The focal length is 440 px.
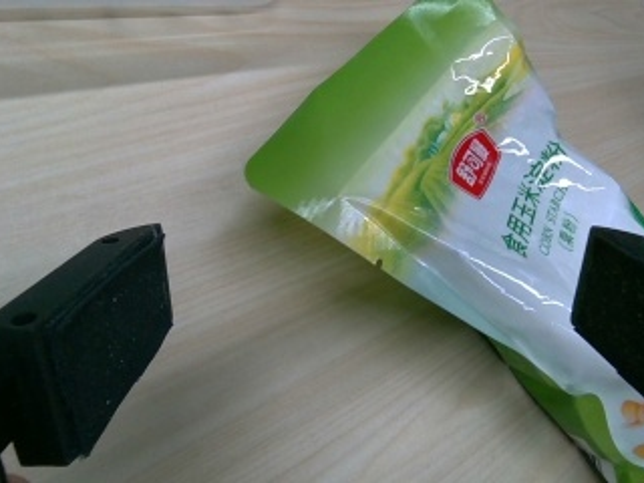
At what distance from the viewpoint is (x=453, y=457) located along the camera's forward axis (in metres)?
0.160

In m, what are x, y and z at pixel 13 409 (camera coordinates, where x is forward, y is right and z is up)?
(0.062, -0.043, -0.023)

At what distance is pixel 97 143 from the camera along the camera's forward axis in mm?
152

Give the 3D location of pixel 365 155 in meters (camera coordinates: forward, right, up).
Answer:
(0.143, 0.014, 0.028)

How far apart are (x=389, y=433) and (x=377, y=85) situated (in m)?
0.124

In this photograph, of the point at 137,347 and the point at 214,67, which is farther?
the point at 214,67

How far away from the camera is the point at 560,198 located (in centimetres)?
17.4

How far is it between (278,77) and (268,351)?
4.78 inches

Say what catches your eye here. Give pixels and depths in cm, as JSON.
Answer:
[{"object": "bag", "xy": [475, 220], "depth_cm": 15.7}]

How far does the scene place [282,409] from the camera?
143mm

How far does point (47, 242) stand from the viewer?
13.4cm

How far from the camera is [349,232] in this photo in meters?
0.135

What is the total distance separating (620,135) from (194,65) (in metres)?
0.304

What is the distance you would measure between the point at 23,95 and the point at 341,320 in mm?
133

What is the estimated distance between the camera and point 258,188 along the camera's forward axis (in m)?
0.138

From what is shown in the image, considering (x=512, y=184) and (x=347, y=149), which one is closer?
(x=347, y=149)

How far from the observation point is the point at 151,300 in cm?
8.9

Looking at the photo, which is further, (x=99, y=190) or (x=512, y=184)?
(x=512, y=184)
